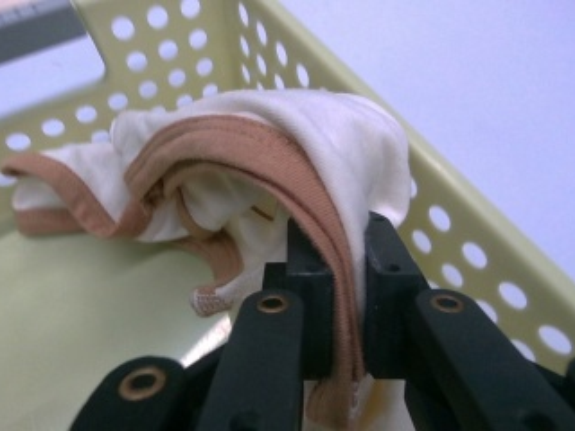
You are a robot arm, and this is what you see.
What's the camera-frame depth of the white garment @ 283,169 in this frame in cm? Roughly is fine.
9 cm
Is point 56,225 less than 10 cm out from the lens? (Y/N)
N
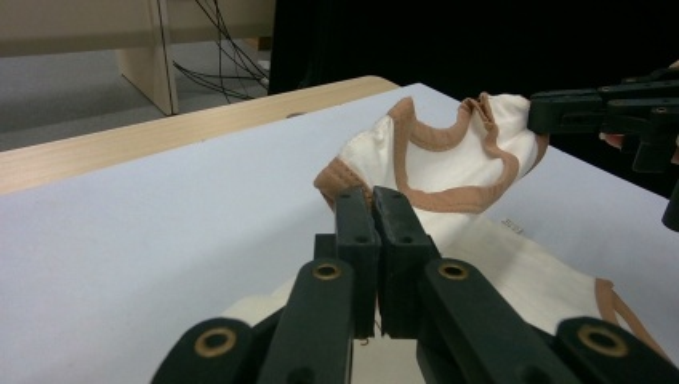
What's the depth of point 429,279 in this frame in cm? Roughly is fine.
7 cm
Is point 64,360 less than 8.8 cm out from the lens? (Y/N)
N
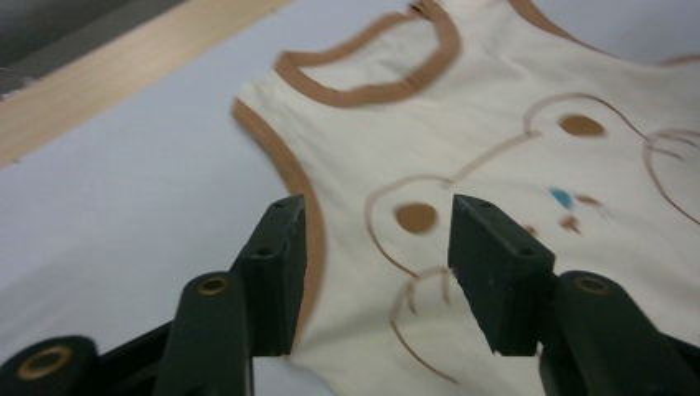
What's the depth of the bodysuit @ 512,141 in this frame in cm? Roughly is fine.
20 cm
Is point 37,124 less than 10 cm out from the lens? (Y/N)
N
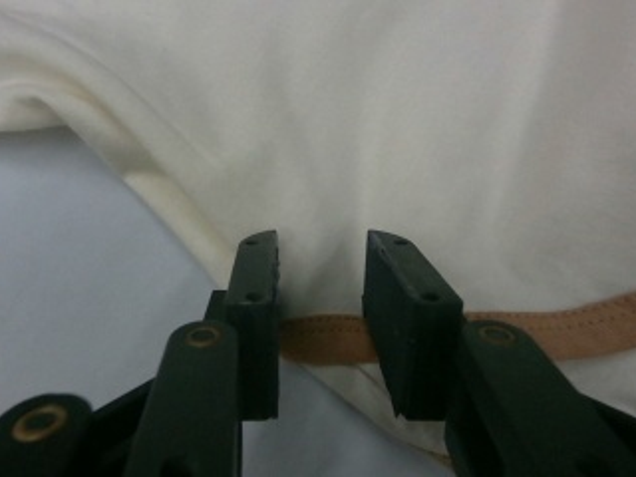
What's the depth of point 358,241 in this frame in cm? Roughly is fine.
10 cm
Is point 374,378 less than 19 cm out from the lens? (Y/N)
Y
